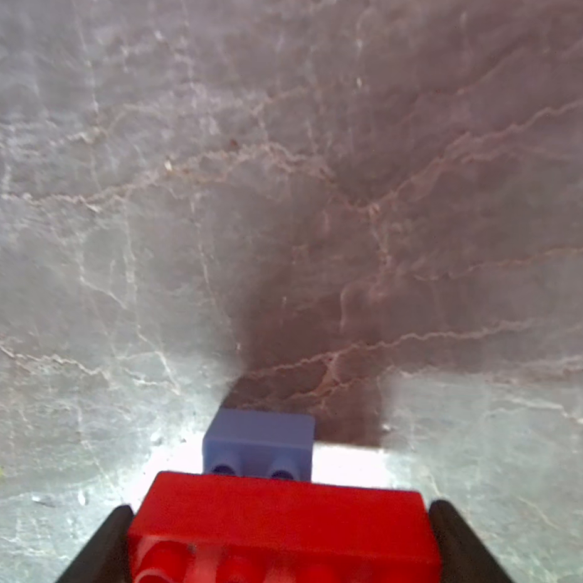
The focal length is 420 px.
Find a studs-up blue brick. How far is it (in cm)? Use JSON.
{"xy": [255, 444], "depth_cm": 11.6}
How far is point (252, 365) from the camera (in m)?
0.134
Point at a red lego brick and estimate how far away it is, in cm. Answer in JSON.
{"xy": [284, 575], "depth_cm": 8.3}
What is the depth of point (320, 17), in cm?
11.6
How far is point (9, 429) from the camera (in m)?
0.147
